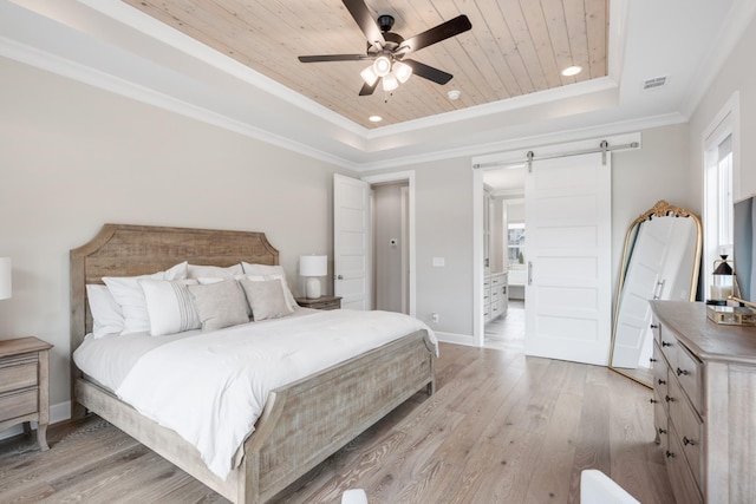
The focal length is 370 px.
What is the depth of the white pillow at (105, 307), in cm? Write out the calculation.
Edges: (101, 284), (109, 335)
Actual size ≈ 37.6 cm
Apparent size = sqrt((109 - 101)^2 + (335 - 284)^2) = 52 px
Distance = focal length * actual size / apparent size = 370 * 37.6 / 52 = 267.5 cm
